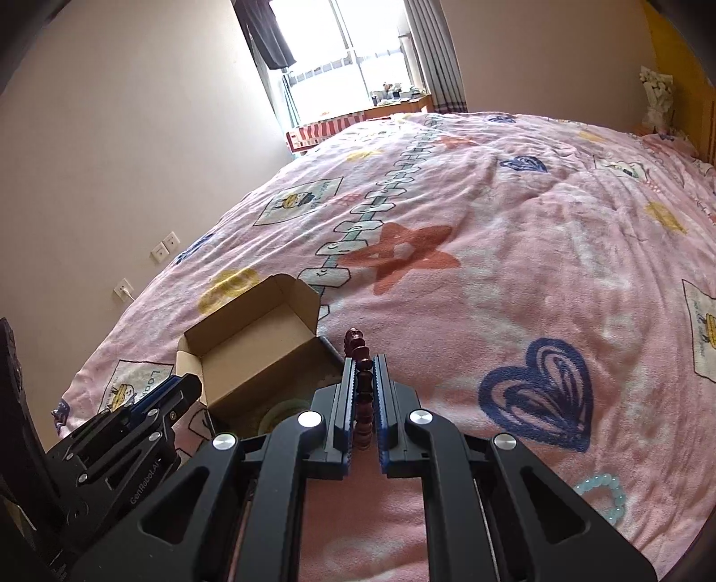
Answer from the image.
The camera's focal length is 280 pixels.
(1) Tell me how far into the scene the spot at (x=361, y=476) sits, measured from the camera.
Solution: Roughly 0.198 m
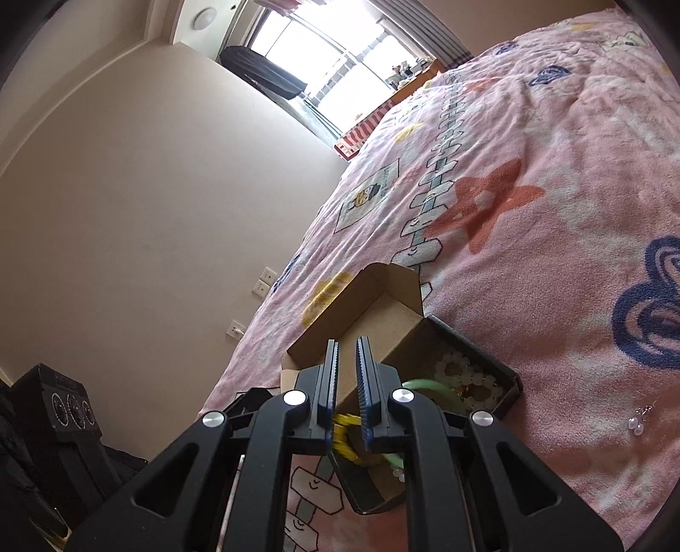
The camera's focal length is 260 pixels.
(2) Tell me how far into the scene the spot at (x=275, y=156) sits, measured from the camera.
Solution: Roughly 1.671 m
